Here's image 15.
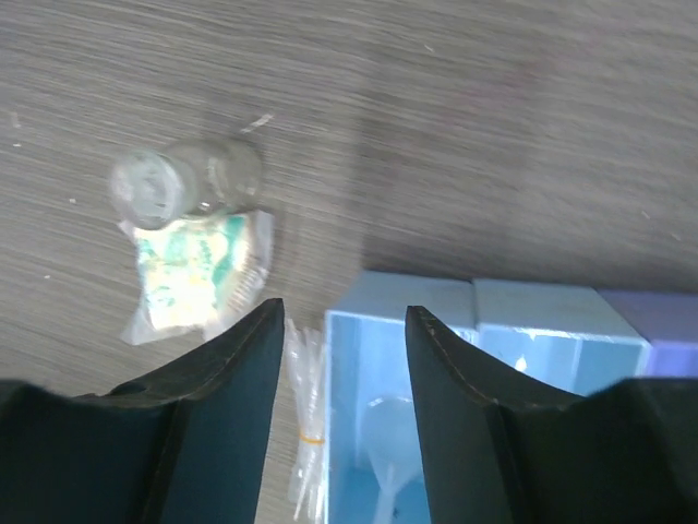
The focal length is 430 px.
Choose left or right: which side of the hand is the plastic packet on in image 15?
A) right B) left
B) left
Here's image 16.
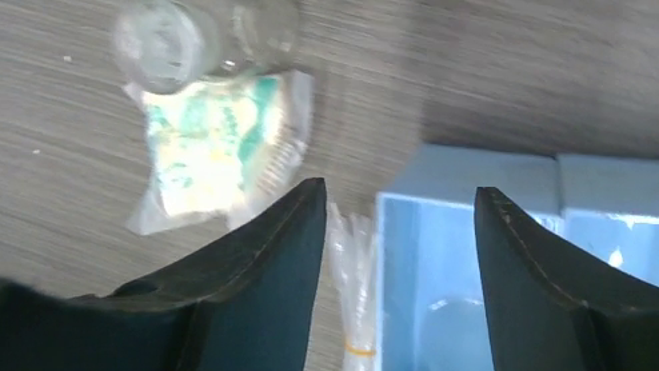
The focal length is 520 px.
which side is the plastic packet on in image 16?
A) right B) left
B) left
